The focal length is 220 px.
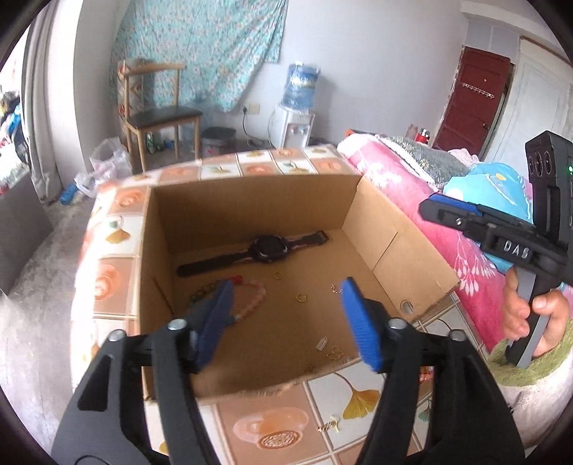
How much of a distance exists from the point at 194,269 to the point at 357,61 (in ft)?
7.014

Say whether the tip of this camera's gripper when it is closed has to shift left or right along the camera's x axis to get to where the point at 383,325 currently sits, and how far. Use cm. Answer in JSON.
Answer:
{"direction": "right", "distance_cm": 3.7}

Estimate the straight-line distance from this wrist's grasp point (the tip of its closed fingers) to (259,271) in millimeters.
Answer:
163

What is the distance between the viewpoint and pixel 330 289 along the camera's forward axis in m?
0.285

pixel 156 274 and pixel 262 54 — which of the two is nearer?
pixel 156 274

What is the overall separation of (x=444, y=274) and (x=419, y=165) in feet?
1.755

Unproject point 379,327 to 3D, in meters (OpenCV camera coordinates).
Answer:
(0.035, 0.038, 0.072)

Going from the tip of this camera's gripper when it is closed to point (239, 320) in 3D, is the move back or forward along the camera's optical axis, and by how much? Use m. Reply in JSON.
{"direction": "forward", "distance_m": 0.096}

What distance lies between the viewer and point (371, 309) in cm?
8.3

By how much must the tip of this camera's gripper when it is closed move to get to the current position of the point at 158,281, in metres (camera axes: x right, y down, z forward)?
(-0.121, 0.016, 0.045)

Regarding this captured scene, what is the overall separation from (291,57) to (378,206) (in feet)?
5.654

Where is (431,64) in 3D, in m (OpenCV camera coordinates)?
(1.641, -1.878, 1.585)

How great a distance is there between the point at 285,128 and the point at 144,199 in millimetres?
1452

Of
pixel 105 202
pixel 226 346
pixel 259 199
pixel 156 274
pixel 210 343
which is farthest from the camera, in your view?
pixel 105 202

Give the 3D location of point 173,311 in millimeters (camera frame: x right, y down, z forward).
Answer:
(-129, 94, 209)

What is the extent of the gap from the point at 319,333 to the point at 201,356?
203mm

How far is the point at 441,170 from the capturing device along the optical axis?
0.591 meters

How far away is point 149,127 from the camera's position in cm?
84.5

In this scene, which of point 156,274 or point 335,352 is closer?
point 156,274

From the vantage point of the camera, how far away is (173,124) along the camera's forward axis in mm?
948

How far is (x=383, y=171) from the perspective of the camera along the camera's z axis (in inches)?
22.71

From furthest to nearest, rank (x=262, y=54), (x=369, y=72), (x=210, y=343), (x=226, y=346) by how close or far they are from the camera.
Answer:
(x=369, y=72) → (x=262, y=54) → (x=226, y=346) → (x=210, y=343)

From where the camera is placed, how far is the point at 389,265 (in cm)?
28.9

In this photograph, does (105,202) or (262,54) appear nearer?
(105,202)

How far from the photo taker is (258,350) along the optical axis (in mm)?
209

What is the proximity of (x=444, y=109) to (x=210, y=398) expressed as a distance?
337.2 cm

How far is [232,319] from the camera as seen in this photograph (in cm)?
22.5
